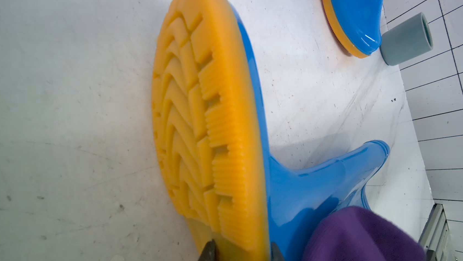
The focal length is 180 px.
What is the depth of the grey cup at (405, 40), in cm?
37.5
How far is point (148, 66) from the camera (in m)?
0.125
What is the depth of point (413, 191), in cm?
39.3
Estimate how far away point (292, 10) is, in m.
0.235
